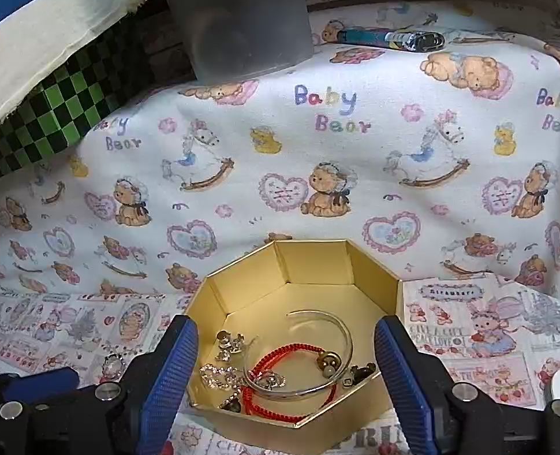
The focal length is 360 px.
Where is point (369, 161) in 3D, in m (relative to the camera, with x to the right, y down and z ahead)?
(0.047, -0.035, 0.182)

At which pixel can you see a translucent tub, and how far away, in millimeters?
(243, 12), 165 millimeters

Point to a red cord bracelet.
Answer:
[277,356]

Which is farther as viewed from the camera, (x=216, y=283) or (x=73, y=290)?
(x=73, y=290)

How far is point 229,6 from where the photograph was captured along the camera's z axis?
0.162m

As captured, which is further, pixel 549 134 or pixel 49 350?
pixel 49 350

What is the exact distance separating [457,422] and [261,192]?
0.553 feet

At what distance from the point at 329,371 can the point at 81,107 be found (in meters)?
0.218

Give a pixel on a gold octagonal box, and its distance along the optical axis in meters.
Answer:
(316, 428), 0.130 meters

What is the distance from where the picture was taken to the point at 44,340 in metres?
0.254

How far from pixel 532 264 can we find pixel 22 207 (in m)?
0.405

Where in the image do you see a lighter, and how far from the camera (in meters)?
(391,39), 0.170 meters

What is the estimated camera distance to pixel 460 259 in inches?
8.53

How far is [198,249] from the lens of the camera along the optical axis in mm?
242

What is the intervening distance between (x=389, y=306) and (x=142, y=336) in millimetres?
175

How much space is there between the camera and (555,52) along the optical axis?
130mm

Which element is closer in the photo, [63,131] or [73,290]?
[63,131]

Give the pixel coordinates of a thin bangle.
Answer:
(348, 338)

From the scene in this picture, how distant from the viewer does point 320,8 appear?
0.775ft

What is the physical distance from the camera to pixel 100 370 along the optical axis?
22.0 centimetres

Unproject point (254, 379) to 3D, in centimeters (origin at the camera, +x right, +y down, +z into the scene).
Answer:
(-1.5, 8.5, 18.6)

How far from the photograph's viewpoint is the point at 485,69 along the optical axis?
141 millimetres
